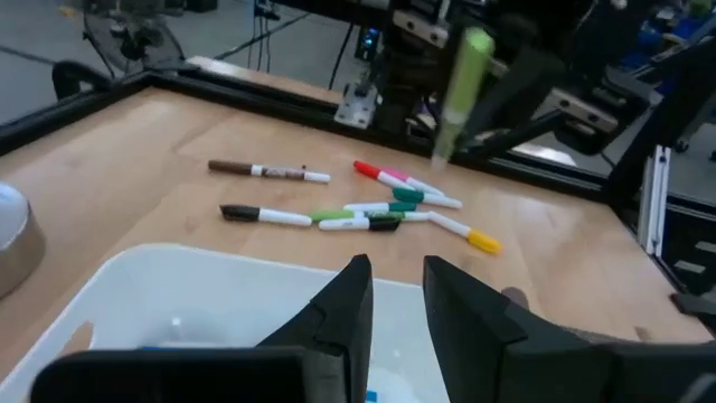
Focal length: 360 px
> Quick one: fingertip distance to the slim green plastic marker @ (473,44), in cm?
about 10.4cm
> How far does the brown marker @ (239,168) sit to either side of the jaws, in cm?
14.7cm left
> Fingertips to the white tray @ (229,296): how far, in cm?
about 14.2cm
